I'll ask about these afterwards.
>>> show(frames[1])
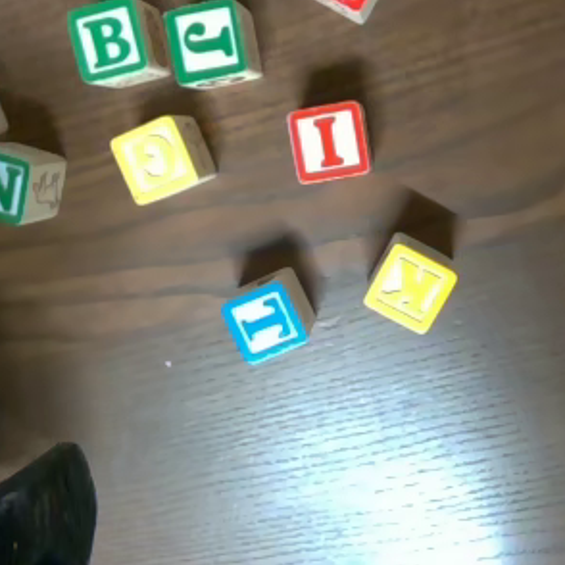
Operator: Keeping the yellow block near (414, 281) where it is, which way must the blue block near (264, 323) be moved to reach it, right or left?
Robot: right
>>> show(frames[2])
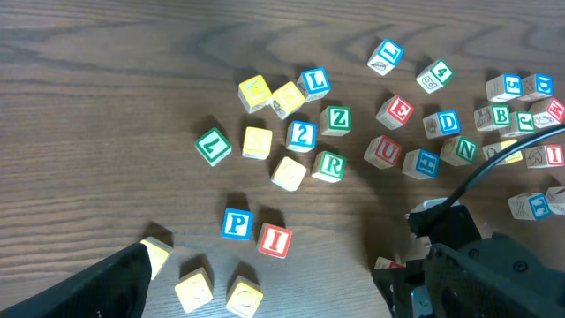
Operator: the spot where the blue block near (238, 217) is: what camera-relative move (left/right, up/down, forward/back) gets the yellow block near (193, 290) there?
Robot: right: 4.4 centimeters, up: 7.0 centimeters, forward: 2.0 centimeters
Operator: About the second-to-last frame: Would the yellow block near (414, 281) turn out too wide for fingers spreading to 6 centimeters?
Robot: no
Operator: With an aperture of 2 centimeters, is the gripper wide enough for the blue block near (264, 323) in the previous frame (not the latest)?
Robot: no
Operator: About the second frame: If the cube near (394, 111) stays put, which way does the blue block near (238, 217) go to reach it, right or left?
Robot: right
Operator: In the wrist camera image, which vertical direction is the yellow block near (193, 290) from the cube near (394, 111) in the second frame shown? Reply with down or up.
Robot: down
